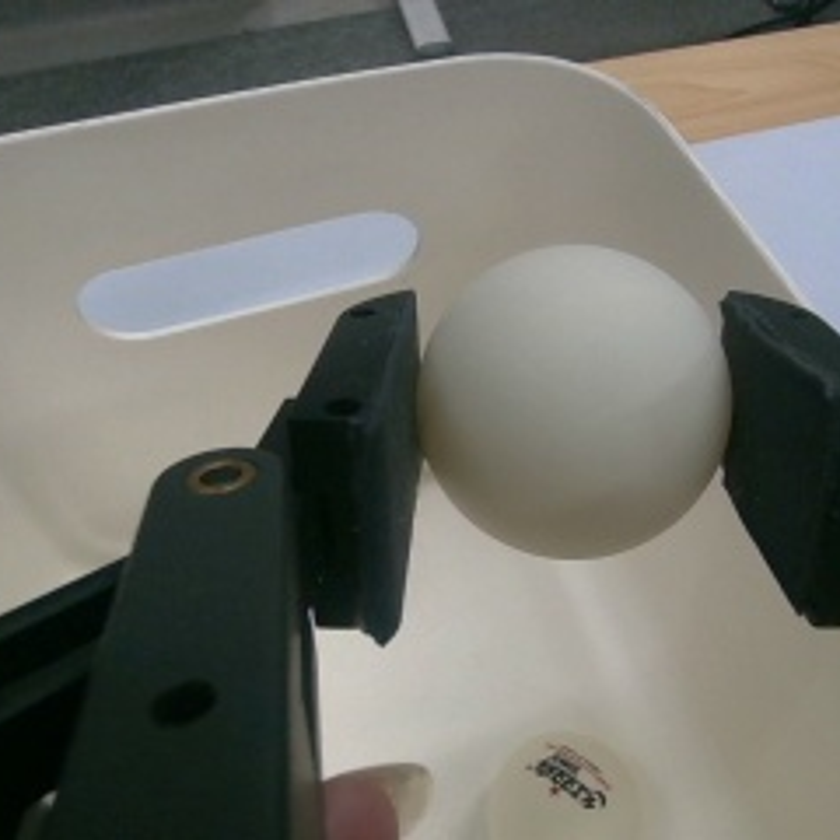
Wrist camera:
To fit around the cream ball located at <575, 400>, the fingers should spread 4.3 cm.
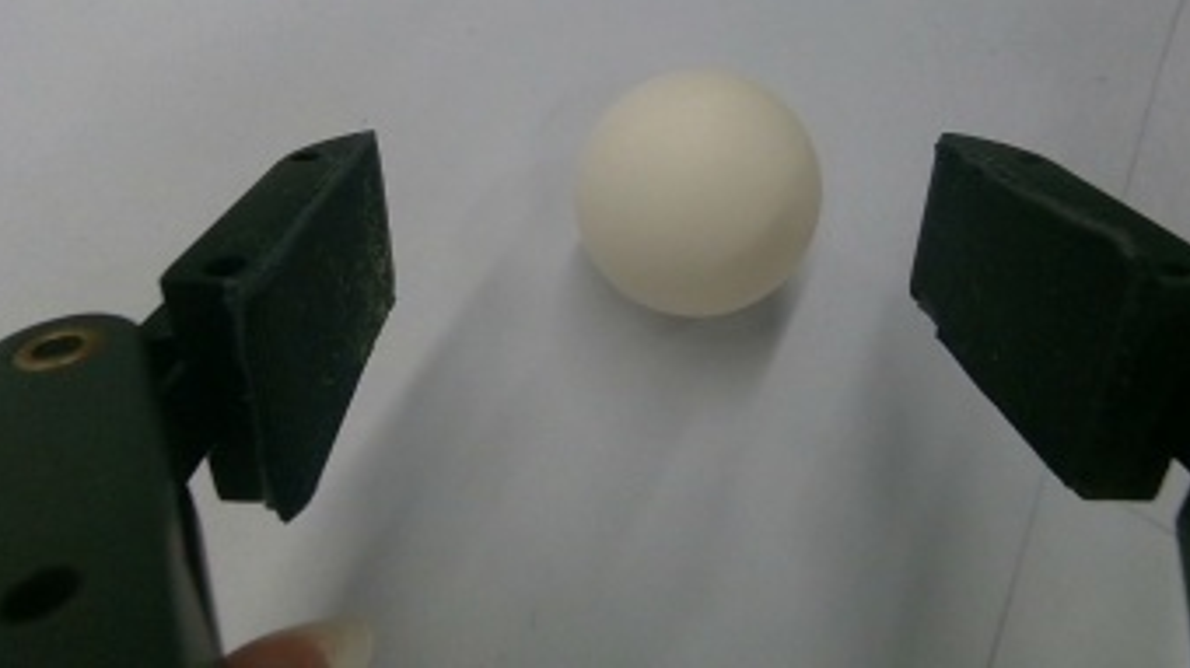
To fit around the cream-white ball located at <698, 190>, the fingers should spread 3.8 cm.
